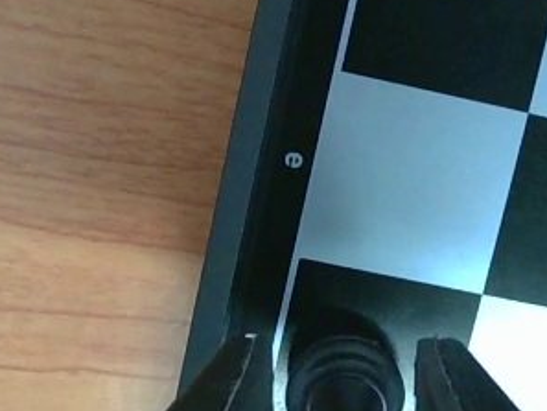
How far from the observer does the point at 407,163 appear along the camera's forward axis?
0.117m

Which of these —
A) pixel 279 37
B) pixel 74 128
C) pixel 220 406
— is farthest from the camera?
pixel 74 128

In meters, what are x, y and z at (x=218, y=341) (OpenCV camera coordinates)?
(-0.009, 0.023, 0.126)

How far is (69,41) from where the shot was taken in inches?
5.20

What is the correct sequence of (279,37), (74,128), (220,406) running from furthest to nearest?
(74,128) > (279,37) > (220,406)

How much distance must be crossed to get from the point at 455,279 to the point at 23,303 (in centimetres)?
8.1

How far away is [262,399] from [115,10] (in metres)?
0.075

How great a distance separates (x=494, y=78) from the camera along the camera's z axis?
11.3cm

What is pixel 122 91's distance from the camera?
134 millimetres

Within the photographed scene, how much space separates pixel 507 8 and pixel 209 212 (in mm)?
65

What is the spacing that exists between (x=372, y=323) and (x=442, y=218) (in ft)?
0.070

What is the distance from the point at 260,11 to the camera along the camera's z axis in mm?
114

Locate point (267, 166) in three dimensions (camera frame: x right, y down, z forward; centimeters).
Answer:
(-0.1, -0.6, 11.9)

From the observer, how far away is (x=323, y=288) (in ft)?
0.402

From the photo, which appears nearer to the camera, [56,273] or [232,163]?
[232,163]

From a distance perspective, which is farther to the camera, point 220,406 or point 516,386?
point 516,386

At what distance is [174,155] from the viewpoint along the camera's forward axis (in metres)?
0.136

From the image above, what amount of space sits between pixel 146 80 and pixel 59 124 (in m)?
0.018

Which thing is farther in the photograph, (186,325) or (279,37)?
(186,325)

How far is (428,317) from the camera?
123mm

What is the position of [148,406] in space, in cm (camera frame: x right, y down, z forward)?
(-2.4, 3.8, 14.7)

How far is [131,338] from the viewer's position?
14.4cm

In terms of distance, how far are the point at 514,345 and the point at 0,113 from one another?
101mm
